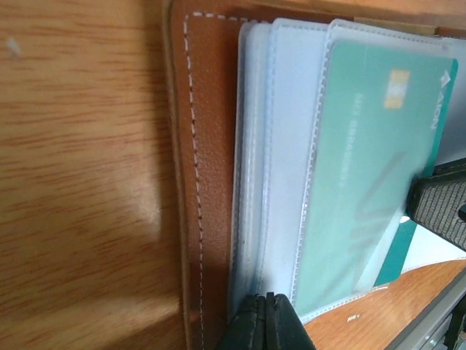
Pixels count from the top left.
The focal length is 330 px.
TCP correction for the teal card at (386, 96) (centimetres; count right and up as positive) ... [+3.3, +5.8]
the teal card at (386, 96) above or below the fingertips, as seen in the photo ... above
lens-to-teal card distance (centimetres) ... 9.0
